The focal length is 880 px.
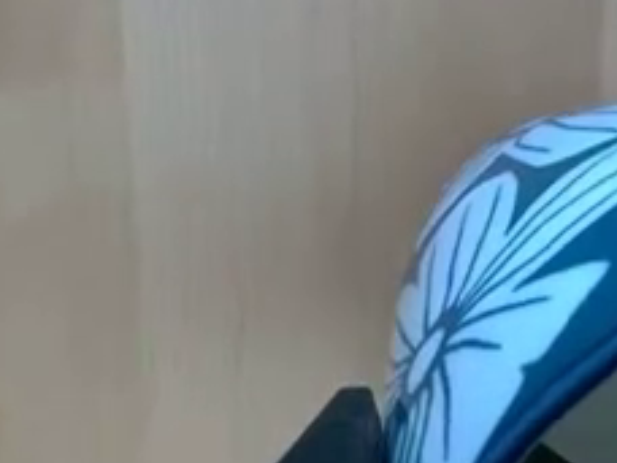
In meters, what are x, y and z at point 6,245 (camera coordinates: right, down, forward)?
(-0.064, 0.003, 0.186)

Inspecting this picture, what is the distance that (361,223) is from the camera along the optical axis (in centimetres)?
17.9

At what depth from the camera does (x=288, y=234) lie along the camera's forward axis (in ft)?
0.591

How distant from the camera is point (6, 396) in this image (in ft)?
0.625

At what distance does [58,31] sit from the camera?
0.590 feet

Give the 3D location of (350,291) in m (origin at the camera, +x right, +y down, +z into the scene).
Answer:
(0.009, 0.012, 0.180)

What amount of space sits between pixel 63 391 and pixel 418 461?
0.421ft

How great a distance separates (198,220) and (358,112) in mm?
39

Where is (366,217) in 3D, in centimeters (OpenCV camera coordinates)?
(1.2, -0.3, 17.8)

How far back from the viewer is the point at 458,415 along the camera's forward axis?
75mm

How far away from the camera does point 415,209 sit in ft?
0.582

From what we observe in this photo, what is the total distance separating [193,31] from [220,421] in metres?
0.081

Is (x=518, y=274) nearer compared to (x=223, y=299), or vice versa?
(x=518, y=274)

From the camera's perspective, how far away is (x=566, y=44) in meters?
0.171

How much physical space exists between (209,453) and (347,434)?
0.106 metres

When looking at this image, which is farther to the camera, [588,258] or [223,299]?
[223,299]

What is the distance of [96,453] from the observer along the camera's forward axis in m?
0.190

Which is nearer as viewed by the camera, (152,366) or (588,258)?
(588,258)

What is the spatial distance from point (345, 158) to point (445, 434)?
10.7 cm

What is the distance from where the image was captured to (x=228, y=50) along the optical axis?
177 millimetres

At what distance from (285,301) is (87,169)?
0.162 ft
